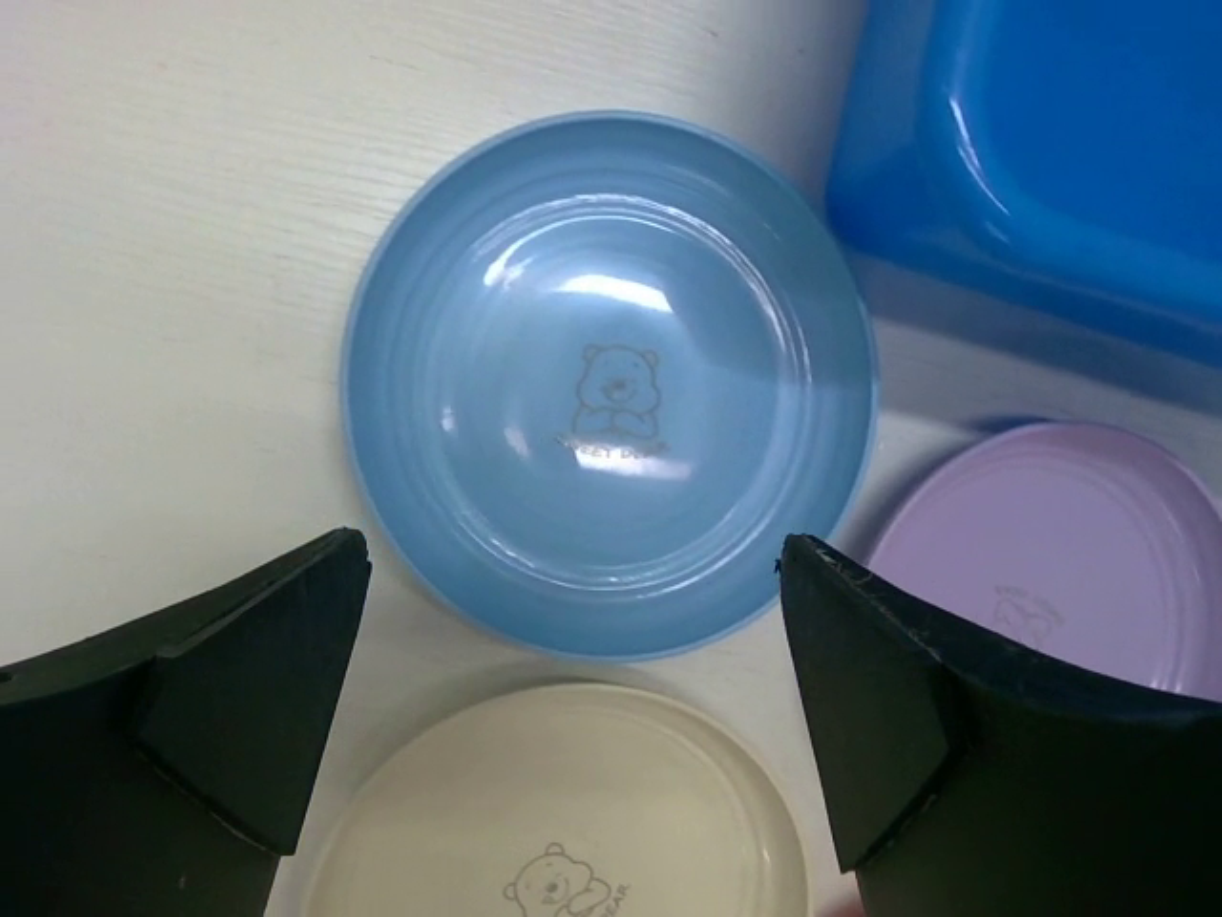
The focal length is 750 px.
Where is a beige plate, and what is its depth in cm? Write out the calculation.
Position in the image: (566, 801)
Edge pixels: (358, 800), (779, 800)
Size in the image = 779 - 358 = 421 px
Real size ≈ 16.6 cm
Distance = focal length * real size / size in the image = 750 * 16.6 / 421 = 29.6 cm
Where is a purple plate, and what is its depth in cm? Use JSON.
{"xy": [1066, 535], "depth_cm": 34.0}
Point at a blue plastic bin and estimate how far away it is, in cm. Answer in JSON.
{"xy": [1028, 153], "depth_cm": 31.8}
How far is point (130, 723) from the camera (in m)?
0.078
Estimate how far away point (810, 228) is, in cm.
28.3
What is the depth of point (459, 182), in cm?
26.1
